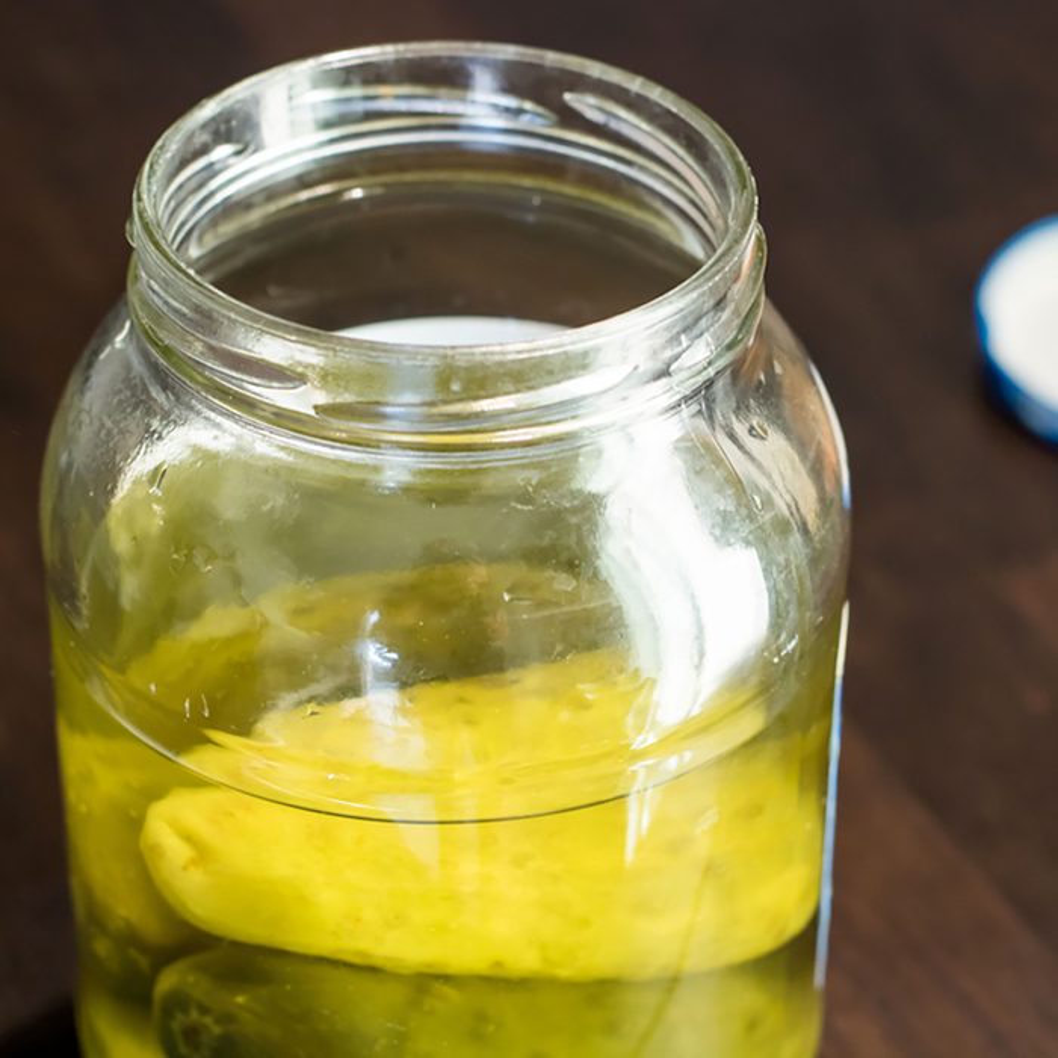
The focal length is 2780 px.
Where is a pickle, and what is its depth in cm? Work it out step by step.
Location: (510, 869)
Edge pixels: (147, 833), (818, 839)
Size in pixels = sqrt((818 - 147)^2 + (839 - 833)^2) = 671 px
Physical size ≈ 8.8 cm
Distance from the camera = focal length * physical size / size in pixels = 2780 * 8.8 / 671 = 36.5 cm
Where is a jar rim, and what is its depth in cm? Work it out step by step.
Location: (523, 349)
Edge pixels: (129, 227), (754, 209)
Size in pixels = sqrt((754 - 129)^2 + (227 - 209)^2) = 625 px
Physical size ≈ 8.0 cm
Distance from the camera = focal length * physical size / size in pixels = 2780 * 8.0 / 625 = 35.6 cm
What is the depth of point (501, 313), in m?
0.45
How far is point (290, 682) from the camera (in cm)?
36.3
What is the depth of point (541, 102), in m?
0.41
